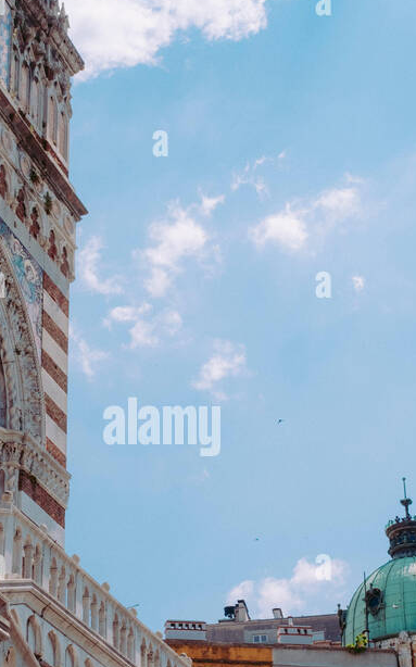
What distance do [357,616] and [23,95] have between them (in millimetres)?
40233

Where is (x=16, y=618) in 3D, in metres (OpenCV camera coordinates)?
(-2.04, 3.03, 13.87)

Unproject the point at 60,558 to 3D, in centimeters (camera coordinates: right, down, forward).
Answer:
(-173, 263, 1532)

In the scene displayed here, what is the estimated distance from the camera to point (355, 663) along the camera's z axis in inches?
2001

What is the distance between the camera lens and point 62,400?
22.1m

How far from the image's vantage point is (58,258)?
23.1m

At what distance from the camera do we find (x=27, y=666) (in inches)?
396

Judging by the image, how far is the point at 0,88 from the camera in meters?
21.6

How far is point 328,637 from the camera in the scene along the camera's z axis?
231 feet

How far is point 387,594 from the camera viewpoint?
57.7 metres

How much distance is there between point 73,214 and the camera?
24.3 meters

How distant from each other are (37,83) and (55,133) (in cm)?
95

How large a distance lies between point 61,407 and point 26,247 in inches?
106

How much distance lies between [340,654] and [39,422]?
33.0 metres

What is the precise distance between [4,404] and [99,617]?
5054 millimetres

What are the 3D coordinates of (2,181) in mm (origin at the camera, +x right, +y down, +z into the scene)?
(-3273, -2396, 21426)

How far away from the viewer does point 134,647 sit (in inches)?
655
